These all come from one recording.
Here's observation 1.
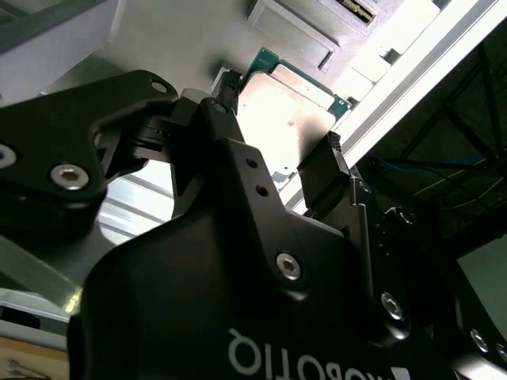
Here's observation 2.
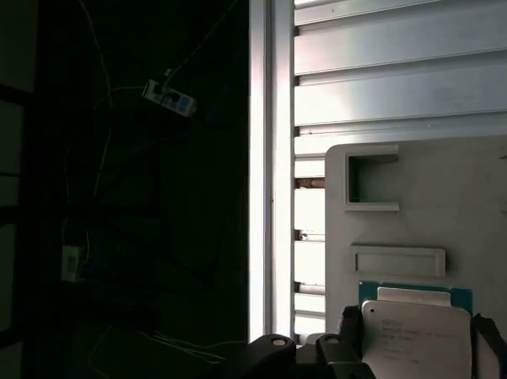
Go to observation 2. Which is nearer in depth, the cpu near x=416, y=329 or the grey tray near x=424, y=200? cpu
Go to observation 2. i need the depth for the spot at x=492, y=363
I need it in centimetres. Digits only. 10.9
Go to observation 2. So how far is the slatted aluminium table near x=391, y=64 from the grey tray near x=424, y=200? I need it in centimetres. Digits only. 8.8
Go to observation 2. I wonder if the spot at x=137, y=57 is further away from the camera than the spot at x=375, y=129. yep
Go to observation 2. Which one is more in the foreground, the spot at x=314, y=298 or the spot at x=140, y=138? spot at x=314, y=298
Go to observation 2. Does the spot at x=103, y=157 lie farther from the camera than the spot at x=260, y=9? yep
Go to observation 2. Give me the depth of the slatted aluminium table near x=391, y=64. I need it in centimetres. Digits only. 21.3
